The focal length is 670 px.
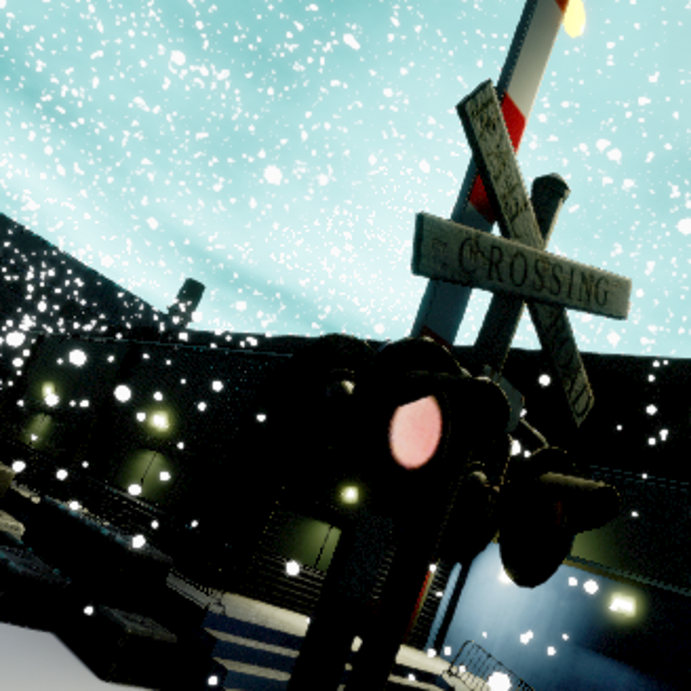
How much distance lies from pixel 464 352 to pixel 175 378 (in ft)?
30.0

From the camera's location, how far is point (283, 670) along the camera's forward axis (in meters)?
10.6

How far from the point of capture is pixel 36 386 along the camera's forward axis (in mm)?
24506

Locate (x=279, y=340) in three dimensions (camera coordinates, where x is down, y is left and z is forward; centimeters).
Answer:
(-8, 279, 2917)

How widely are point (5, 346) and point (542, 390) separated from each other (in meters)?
38.2

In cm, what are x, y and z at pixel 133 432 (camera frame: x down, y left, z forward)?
(245, 569, 1825)

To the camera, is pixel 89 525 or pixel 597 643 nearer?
pixel 89 525

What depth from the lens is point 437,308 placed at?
3.18m

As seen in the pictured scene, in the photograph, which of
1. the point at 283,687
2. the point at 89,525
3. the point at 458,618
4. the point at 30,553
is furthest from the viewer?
the point at 458,618

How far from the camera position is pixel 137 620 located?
1021 centimetres

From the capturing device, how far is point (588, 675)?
1530 cm

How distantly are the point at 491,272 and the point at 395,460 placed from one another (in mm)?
1076

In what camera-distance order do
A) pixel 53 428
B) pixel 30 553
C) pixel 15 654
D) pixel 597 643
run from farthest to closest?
1. pixel 53 428
2. pixel 597 643
3. pixel 30 553
4. pixel 15 654

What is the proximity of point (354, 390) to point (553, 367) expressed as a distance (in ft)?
5.29

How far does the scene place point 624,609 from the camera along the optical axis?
597 inches

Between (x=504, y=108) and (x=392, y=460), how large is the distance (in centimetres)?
189

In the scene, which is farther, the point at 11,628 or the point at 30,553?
the point at 30,553

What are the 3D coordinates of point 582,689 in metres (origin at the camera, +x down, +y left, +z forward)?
(8.27, -5.69, 15.22)

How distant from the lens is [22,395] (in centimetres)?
2511

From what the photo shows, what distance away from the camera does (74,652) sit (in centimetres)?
1020

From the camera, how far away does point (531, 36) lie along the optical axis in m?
3.56

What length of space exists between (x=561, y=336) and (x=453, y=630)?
54.7ft
